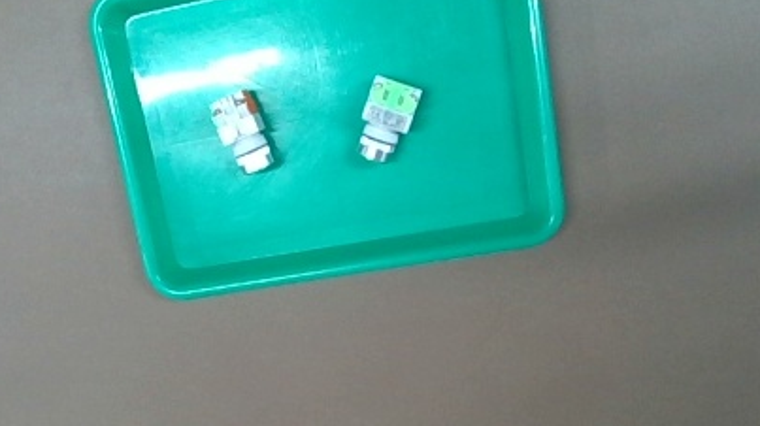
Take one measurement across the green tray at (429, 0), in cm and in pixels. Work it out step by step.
Real span ≈ 33.5 cm
Opposite edges: (118, 140), (546, 69)
Apparent span = √((546 − 118)² + (140 − 69)²) = 434 px
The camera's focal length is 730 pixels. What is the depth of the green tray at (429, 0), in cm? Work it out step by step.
Depth = focal length × real span ÷ apparent span = 730 × 33.5 ÷ 434 = 56.3 cm
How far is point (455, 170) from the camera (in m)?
0.58
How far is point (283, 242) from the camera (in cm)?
61.5
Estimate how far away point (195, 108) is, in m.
0.60
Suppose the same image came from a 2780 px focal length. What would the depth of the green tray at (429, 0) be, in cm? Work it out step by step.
Depth = focal length × real span ÷ apparent span = 2780 × 33.5 ÷ 434 = 214.6 cm
